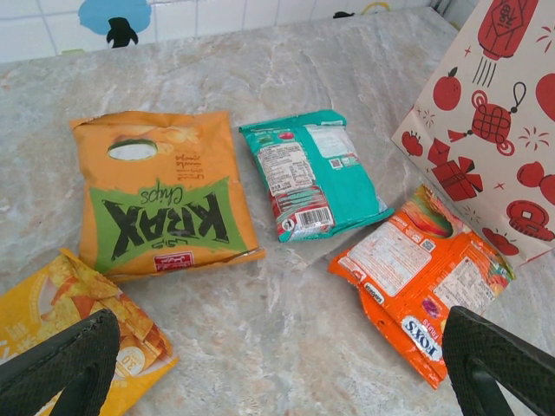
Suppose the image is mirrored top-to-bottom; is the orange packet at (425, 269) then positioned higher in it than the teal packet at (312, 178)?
Yes
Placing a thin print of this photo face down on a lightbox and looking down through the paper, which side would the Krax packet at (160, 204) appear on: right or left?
Right
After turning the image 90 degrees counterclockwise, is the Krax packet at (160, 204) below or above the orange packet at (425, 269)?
Below
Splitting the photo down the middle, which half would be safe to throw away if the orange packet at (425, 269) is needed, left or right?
Left
